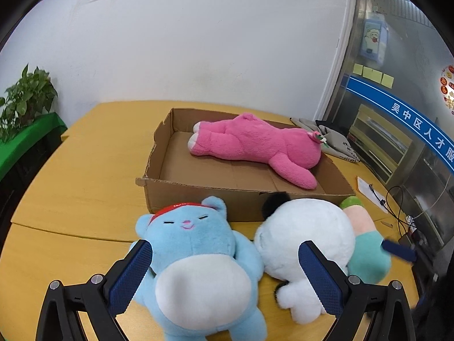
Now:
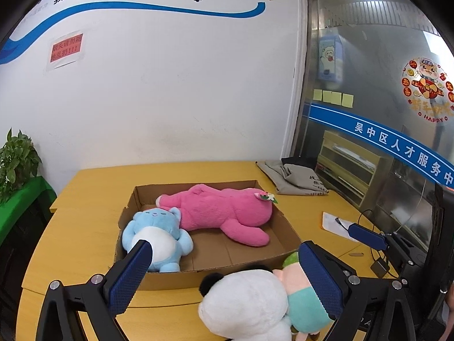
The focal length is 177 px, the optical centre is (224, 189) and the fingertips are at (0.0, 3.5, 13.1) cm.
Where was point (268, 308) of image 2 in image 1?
[345, 240]
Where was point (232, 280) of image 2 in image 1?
[305, 202]
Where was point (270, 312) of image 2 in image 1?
[346, 245]
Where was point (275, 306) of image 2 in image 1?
[350, 240]
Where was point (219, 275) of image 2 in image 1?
[287, 197]
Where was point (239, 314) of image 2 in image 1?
[319, 241]
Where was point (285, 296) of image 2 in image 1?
[353, 234]
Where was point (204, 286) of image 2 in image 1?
[268, 207]
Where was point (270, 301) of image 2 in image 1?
[347, 232]
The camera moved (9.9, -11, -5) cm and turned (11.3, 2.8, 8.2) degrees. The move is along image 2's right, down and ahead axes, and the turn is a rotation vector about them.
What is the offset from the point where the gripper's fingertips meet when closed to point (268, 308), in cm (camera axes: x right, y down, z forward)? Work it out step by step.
Same point in image 1: (345, 240)
Lens distortion: too large to triangulate
Depth: about 23.5 cm
Right of the camera: about 7.1 cm
Down from the camera: about 19.5 cm
Offset = (right, down, depth) - fingertips = (7.1, 19.5, 23.5) - (0.0, 3.5, 13.1) = (7.1, 16.0, 10.4) cm
Between the fingers? no
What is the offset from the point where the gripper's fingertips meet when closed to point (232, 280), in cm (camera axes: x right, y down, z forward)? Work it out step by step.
Same point in image 1: (305, 202)
Lens distortion: too large to triangulate
Depth: about 27.3 cm
Right of the camera: about 1.2 cm
Down from the camera: about 15.6 cm
Offset = (right, down, depth) - fingertips = (1.2, 15.6, 27.3) - (0.0, 3.5, 13.1) = (1.2, 12.1, 14.2) cm
Between the fingers? no
